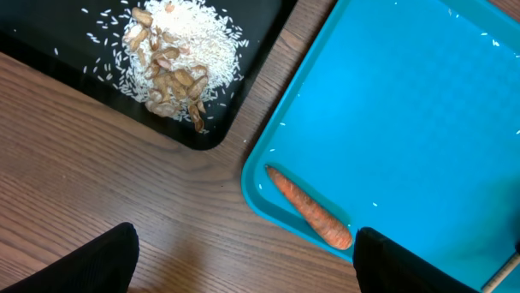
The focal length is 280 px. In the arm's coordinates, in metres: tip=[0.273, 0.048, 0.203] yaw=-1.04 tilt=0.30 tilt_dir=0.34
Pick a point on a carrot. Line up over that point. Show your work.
Carrot: pixel (308, 209)
Spot straight below the gripper: (235, 139)
Gap right in the image ~ 0.078 m
Gap up in the image ~ -0.071 m
Image right, in the arm's axes = (cos(yaw), sin(yaw)) = (cos(-1.04), sin(-1.04)) = (0.506, -0.862)
Image up, in the arm's axes = (-sin(yaw), cos(yaw)) = (0.862, 0.506)
Move = gap right * image right + gap up * image up = 0.078 * (0.506, -0.862) + (-0.071) * (0.862, 0.506) = (-0.022, -0.103) m
Goal = tip + move = (0.273, 0.048) + (-0.022, -0.103) = (0.251, -0.055) m
Length of the move = sqrt((-0.022)**2 + (-0.103)**2) = 0.105 m
Lined up before the move (within 0.02 m)? 0.105 >= 0.02, so no
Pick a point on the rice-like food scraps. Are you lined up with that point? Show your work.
Rice-like food scraps: pixel (181, 58)
Spot straight below the gripper: (235, 139)
Gap right in the image ~ -0.051 m
Gap up in the image ~ 0.081 m
Image right, in the arm's axes = (cos(yaw), sin(yaw)) = (cos(-1.04), sin(-1.04)) = (0.506, -0.862)
Image up, in the arm's axes = (-sin(yaw), cos(yaw)) = (0.862, 0.506)
Move = gap right * image right + gap up * image up = -0.051 * (0.506, -0.862) + 0.081 * (0.862, 0.506) = (0.044, 0.085) m
Goal = tip + move = (0.273, 0.048) + (0.044, 0.085) = (0.317, 0.133) m
Length of the move = sqrt(0.044**2 + 0.085**2) = 0.096 m
Lined up (within 0.02 m)? 0.096 >= 0.02, so no
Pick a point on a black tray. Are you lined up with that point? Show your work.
Black tray: pixel (42, 62)
Spot straight below the gripper: (235, 139)
Gap right in the image ~ -0.193 m
Gap up in the image ~ 0.078 m
Image right, in the arm's axes = (cos(yaw), sin(yaw)) = (cos(-1.04), sin(-1.04)) = (0.506, -0.862)
Image up, in the arm's axes = (-sin(yaw), cos(yaw)) = (0.862, 0.506)
Move = gap right * image right + gap up * image up = -0.193 * (0.506, -0.862) + 0.078 * (0.862, 0.506) = (-0.030, 0.206) m
Goal = tip + move = (0.273, 0.048) + (-0.030, 0.206) = (0.243, 0.254) m
Length of the move = sqrt((-0.030)**2 + 0.206**2) = 0.208 m
Lined up (within 0.02 m)? 0.208 >= 0.02, so no
